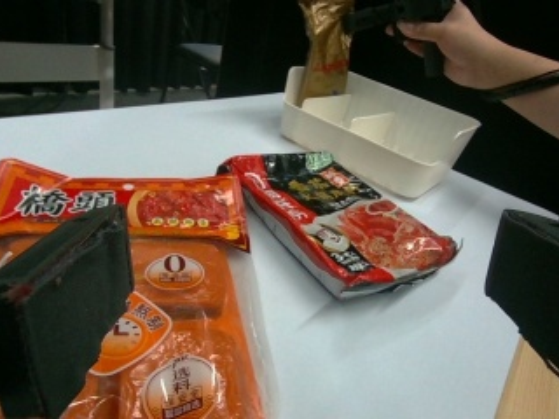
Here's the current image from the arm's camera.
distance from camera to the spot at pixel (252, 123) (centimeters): 56.0
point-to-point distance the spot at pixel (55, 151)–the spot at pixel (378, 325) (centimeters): 33.2
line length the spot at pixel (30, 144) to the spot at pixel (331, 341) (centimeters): 33.6
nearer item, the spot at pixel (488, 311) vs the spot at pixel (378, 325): spot at pixel (378, 325)
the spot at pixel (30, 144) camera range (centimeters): 36.5
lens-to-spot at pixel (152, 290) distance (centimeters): 21.4
